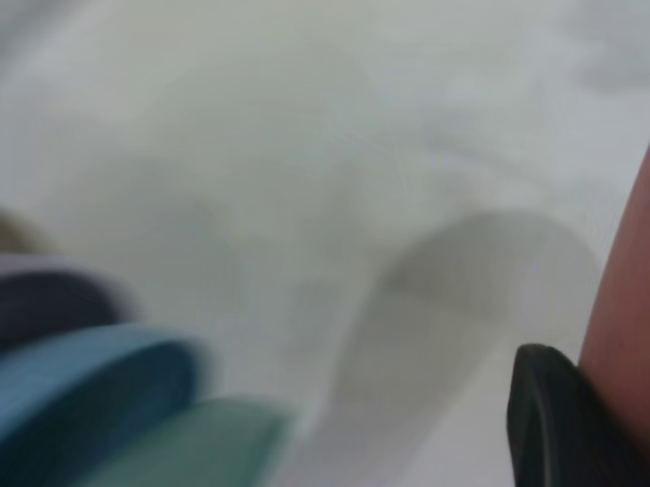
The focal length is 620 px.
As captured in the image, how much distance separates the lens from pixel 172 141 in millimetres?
354

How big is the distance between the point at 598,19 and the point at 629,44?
2.6cm

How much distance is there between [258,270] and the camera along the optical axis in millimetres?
337

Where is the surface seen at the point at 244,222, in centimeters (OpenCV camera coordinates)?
(-4.9, -1.6, 34.4)

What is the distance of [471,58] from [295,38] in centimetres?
11.3

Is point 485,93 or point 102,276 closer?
point 102,276

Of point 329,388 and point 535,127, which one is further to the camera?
point 535,127

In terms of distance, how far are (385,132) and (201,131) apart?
4.26 inches

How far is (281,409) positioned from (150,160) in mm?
155

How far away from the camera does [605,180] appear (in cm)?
38.3

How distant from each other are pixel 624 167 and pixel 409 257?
0.15 metres

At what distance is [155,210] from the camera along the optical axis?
34.0 cm

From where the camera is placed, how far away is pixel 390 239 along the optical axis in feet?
1.16

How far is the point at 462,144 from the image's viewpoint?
37.8 centimetres

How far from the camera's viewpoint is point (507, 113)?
15.33 inches

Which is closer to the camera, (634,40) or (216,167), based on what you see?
(216,167)

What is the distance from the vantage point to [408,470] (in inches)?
12.43

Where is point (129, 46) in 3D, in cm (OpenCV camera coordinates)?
(-11.9, -12.0, 36.8)

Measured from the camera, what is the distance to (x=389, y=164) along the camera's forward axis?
0.37m

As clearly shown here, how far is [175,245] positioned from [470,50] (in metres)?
0.22

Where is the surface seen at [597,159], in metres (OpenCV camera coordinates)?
(0.163, -0.056, 0.386)
